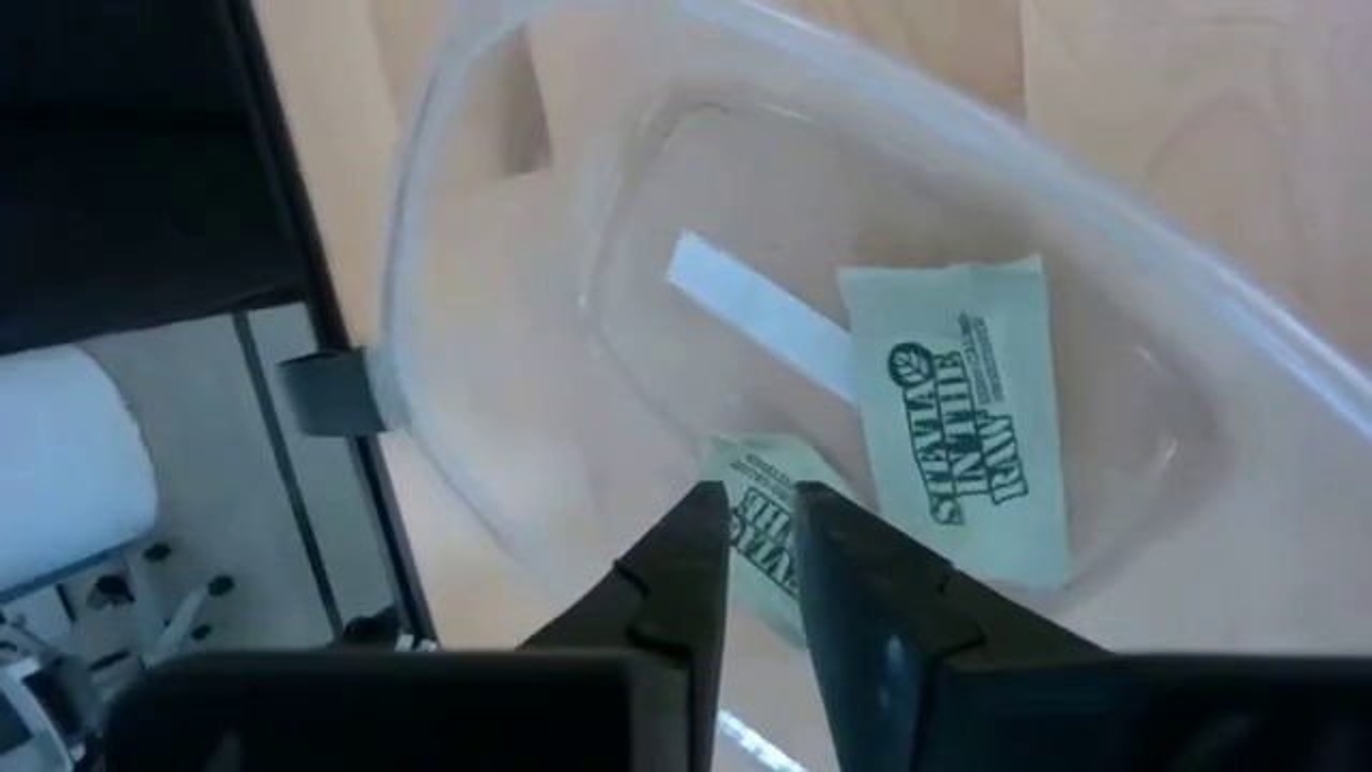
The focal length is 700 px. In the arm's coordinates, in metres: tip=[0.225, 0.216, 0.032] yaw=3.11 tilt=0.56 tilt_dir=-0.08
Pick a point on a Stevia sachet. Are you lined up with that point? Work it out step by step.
Stevia sachet: pixel (755, 535)
Spot straight below the gripper: (837, 433)
Error right in the picture ≈ -0.013 m
Error up in the picture ≈ -0.023 m
Picture right, in the arm's axes = (cos(yaw), sin(yaw)) = (cos(3.11), sin(3.11)) = (-1.000, 0.032)
Picture up, in the arm's axes = (-sin(yaw), cos(yaw)) = (-0.032, -1.000)
Move = error right · picture right + error up · picture up = -0.013 · (-1.000, 0.032) + (-0.023) · (-0.032, -1.000) = (0.014, 0.023) m
Goal = tip + move = (0.225, 0.216) + (0.014, 0.023) = (0.239, 0.239) m
Length of the move = √(0.014² + 0.023²) = 0.027 m
Lined up (within 0.02 m)? 0.027 ≥ 0.02, so no
